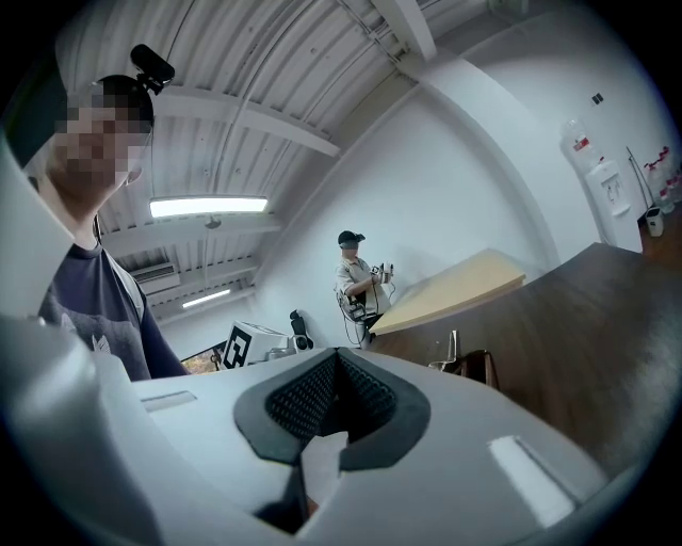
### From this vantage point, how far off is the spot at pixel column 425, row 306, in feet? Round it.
It's roughly 3 ft from the lens.

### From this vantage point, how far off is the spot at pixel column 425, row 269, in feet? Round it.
The camera is 5 ft from the spot at pixel column 425, row 269.

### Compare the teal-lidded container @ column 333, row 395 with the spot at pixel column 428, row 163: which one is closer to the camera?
This photo doesn't show any teal-lidded container.

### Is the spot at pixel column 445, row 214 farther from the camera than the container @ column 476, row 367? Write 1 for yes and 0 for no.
1

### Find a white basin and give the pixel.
This photo doesn't show any white basin.

